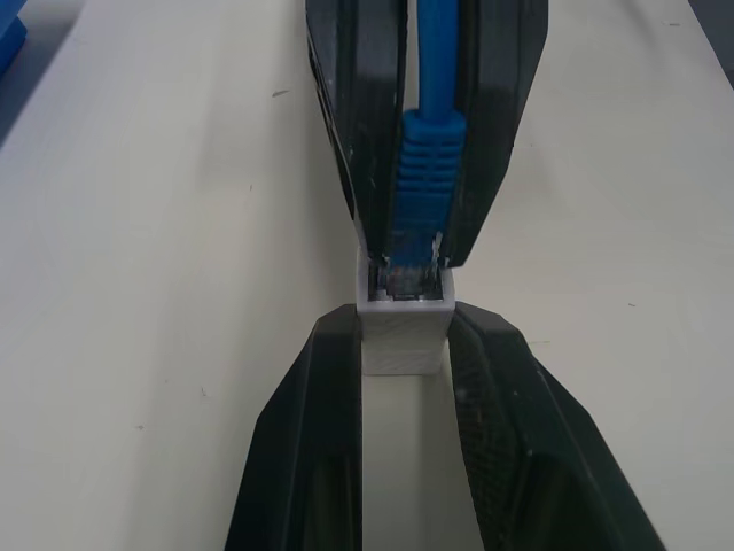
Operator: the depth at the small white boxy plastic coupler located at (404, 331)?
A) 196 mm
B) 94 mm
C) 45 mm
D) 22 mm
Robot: B) 94 mm
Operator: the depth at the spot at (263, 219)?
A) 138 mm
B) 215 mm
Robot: A) 138 mm
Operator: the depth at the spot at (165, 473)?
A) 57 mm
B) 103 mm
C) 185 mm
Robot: B) 103 mm
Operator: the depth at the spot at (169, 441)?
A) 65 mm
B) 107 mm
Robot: B) 107 mm
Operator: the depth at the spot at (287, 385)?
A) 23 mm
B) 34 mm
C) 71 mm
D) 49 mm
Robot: C) 71 mm
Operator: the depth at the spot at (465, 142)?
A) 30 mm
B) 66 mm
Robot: B) 66 mm
